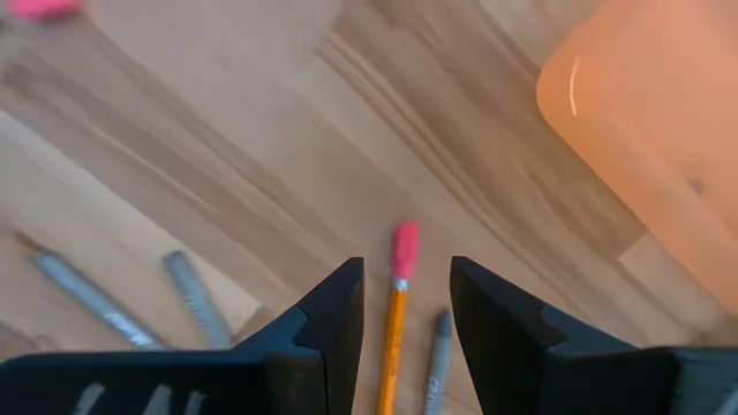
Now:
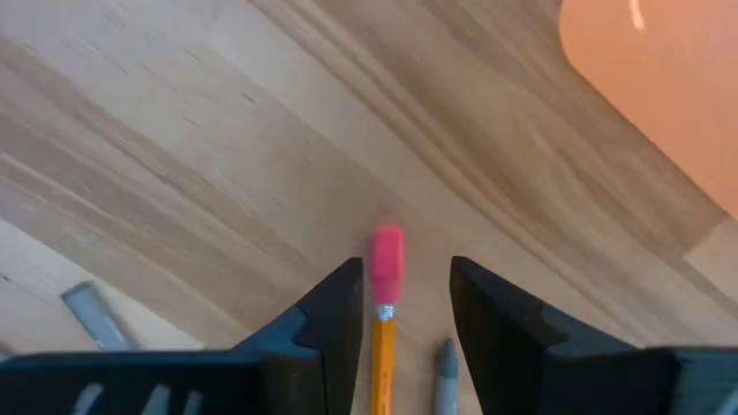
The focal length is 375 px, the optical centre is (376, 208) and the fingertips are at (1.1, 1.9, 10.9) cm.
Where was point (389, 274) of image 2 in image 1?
[407, 258]
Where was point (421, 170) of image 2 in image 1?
[433, 182]
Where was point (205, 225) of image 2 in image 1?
[274, 214]
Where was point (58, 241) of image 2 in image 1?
[162, 219]
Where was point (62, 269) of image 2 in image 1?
[163, 240]
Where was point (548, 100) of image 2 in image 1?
[528, 142]
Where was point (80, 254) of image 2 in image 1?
[177, 229]
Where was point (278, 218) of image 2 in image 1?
[326, 211]
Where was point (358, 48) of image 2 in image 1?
[394, 94]
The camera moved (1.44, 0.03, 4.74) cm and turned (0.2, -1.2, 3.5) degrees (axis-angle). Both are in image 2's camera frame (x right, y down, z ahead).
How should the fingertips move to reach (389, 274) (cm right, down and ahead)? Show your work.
Same point in image 1: (407, 258)
Lens distortion: small
Without the rotation = (407, 258) rotated by (-0.2, 1.2, -3.5) degrees = (418, 257)
Disparity in x = 418 - 389 = 29 px
Pixels from centre = 418 - 376 = 42 px
Depth = (focal length * move right - pixels from centre * move ahead) / disparity = (375 * 1.44 - 42 * 4.74) / 29 = (540 - 199.08) / 29 = 340.92 / 29 = 11.8 cm
Right of the camera = (x - centre x) * depth / focal length = (389 - 376) * 11.8 / 375 = 0.4 cm
Down from the camera = (y - centre y) * depth / focal length = (274 - 208) * 11.8 / 375 = 2.1 cm
From the fingertips = (right, down, depth) - fingertips = (0.4, 2.1, 11.8) - (1.1, 1.9, 10.9) = (-0.7, 0.2, 0.9) cm
Between the fingers? maybe
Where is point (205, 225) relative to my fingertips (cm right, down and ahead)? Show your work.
Same point in image 1: (274, 214)
Lens distortion: small
Without the rotation = (274, 214) rotated by (-0.2, 1.2, -3.5) degrees = (283, 221)
Disparity in x = 283 - 205 = 78 px
Pixels from centre = 283 - 376 = -93 px
Depth = (focal length * move right - pixels from centre * move ahead) / disparity = (375 * 1.44 - (-93) * 4.74) / 78 = (540 - (-440.82)) / 78 = 980.82 / 78 = 12.6 cm
Right of the camera = (x - centre x) * depth / focal length = (205 - 376) * 12.6 / 375 = -5.7 cm
Down from the camera = (y - centre y) * depth / focal length = (225 - 208) * 12.6 / 375 = 0.6 cm
From the fingertips = (right, down, depth) - fingertips = (-5.7, 0.6, 12.6) - (1.1, 1.9, 10.9) = (-6.8, -1.3, 1.7) cm
Between the fingers? no
